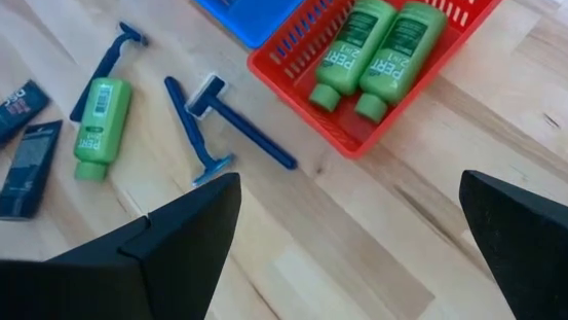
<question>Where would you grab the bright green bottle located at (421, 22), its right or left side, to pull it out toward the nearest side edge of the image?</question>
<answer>Right</answer>
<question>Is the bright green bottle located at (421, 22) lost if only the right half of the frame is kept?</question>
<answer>No</answer>
